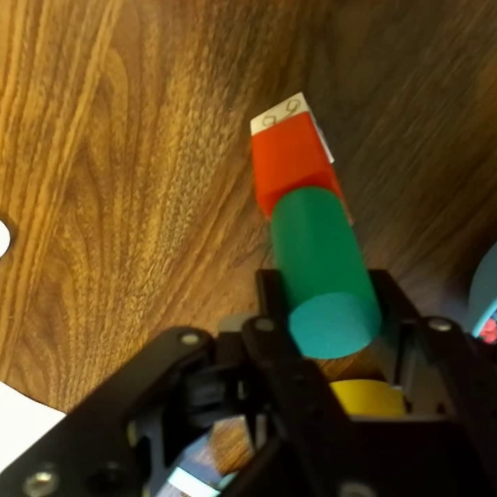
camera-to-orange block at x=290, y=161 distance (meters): 0.199
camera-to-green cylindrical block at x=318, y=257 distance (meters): 0.150
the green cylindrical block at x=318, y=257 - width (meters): 0.025
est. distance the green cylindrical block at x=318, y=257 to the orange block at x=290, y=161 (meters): 0.062
